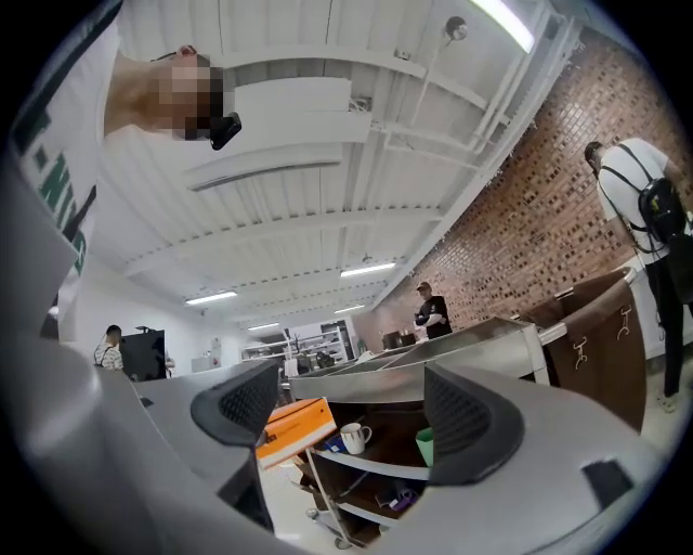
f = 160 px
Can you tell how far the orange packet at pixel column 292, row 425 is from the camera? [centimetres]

Estimated at 22.0 centimetres.

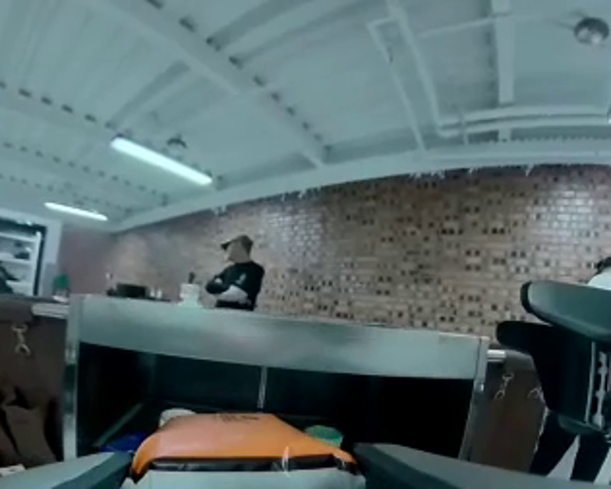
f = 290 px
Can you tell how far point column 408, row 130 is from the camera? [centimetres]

Estimated at 288.2 centimetres.

